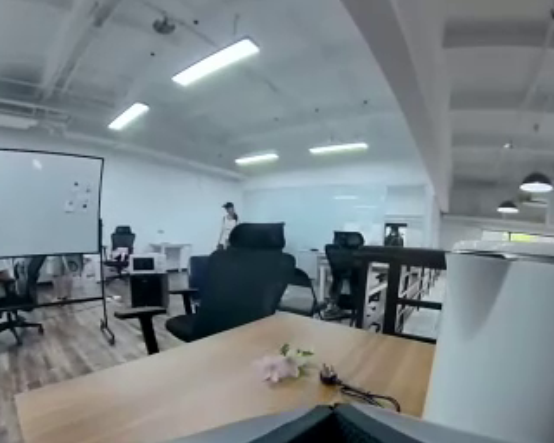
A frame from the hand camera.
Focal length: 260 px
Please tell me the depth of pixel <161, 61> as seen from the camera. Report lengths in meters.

Pixel <161, 61> has a depth from the camera of 3.996 meters.

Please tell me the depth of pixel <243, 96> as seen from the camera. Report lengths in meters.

Pixel <243, 96> has a depth from the camera of 5.059 meters.

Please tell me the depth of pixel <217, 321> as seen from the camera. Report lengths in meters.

Pixel <217, 321> has a depth from the camera of 1.272 meters.

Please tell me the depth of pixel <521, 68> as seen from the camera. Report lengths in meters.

Pixel <521, 68> has a depth from the camera of 2.540 meters.

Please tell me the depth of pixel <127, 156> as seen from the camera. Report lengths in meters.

Pixel <127, 156> has a depth from the camera of 5.729 meters.

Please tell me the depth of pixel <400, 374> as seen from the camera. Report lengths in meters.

Pixel <400, 374> has a depth from the camera of 0.467 meters.

